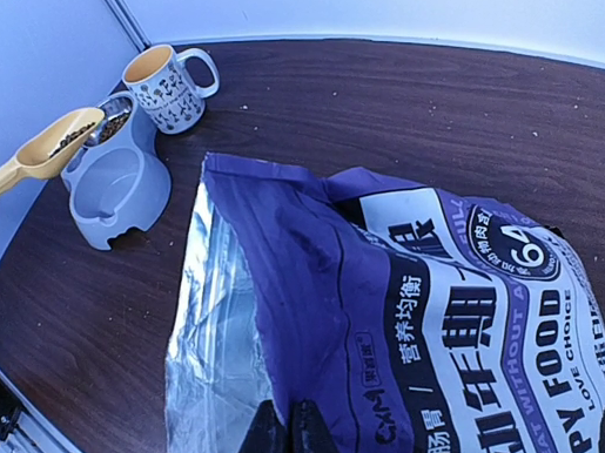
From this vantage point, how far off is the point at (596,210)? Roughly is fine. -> 14 in
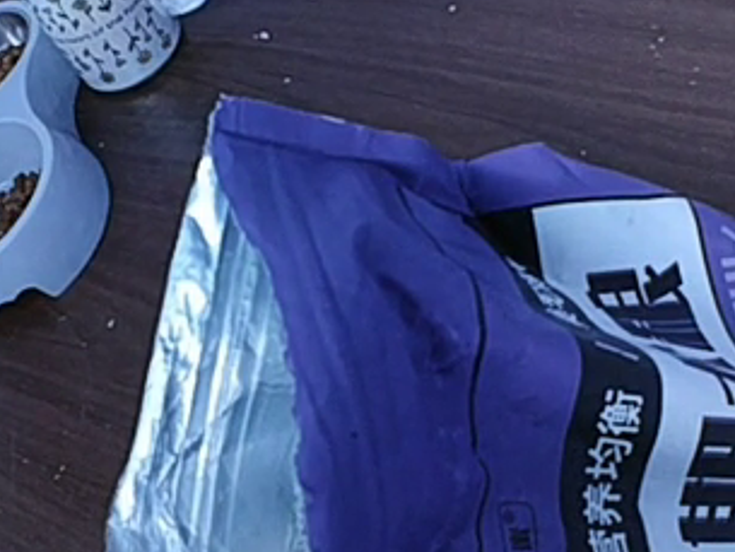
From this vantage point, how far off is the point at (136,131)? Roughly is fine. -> 22 in
